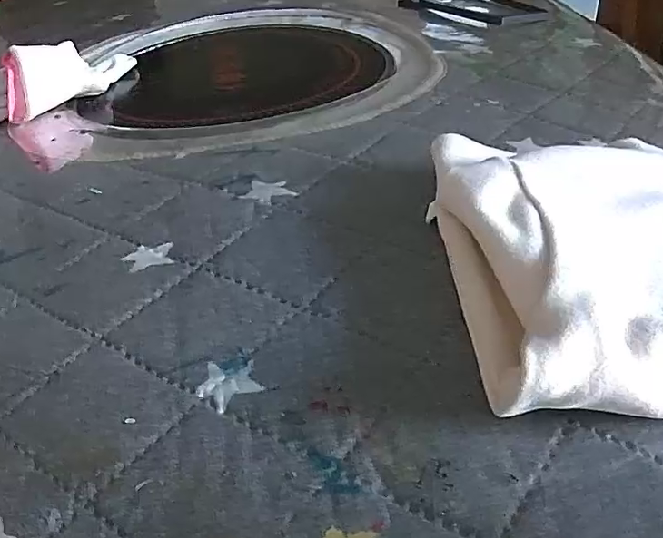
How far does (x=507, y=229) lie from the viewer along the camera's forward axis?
0.813ft

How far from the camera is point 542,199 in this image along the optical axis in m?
0.265

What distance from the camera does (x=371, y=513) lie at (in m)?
0.181

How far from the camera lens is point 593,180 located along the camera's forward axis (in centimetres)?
28.0

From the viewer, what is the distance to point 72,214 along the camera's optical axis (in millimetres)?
329

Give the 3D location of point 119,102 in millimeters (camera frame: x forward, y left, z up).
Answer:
(458, 148, 124)

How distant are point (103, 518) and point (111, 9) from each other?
0.671m

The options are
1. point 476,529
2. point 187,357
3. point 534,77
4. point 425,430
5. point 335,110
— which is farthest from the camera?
point 534,77

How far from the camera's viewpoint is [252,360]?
0.767 feet

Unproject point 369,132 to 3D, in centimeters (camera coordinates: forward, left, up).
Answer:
(38.1, -2.1, 7.9)

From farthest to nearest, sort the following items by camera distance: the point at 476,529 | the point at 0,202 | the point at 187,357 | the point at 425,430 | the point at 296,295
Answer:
the point at 0,202, the point at 296,295, the point at 187,357, the point at 425,430, the point at 476,529

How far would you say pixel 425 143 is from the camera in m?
0.367

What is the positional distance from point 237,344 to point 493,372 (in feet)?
0.299

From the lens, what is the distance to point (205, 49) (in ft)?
1.777

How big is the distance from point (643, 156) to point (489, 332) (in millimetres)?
137

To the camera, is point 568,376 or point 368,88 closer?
point 568,376

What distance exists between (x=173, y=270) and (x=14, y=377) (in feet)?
0.264

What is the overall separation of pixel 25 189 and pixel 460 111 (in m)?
0.258

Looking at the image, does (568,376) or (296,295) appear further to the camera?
(296,295)

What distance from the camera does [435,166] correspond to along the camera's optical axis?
12.33 inches

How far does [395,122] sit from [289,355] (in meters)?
0.203

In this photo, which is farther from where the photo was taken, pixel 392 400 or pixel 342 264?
pixel 342 264

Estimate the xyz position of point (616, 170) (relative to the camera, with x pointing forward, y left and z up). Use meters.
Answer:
(0.286, -0.127, 0.050)
